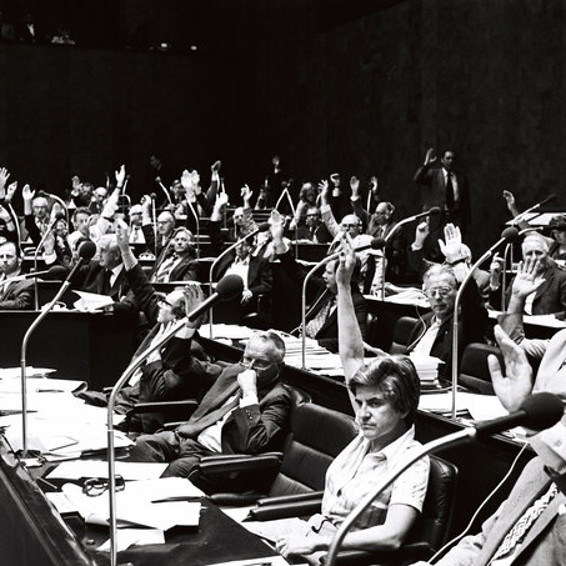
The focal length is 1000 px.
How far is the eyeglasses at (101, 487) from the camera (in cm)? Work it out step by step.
Edge pixels: (82, 488), (125, 483)
Real span ≈ 12.4 cm
Span in pixels = √((125 − 82)² + (488 − 483)²) = 43 px
Distance = focal length × real span / span in pixels = 1000 × 12.4 / 43 = 288.4 cm
